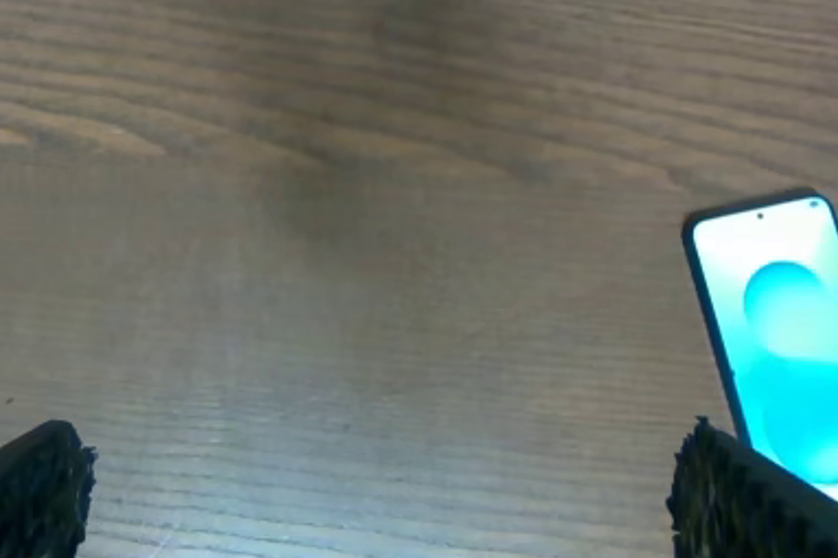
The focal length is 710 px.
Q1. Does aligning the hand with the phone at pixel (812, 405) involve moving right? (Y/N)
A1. Y

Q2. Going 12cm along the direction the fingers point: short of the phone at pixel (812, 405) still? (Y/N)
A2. Y

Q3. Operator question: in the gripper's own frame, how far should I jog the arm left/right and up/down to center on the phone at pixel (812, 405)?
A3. right 19.3cm and down 14.7cm

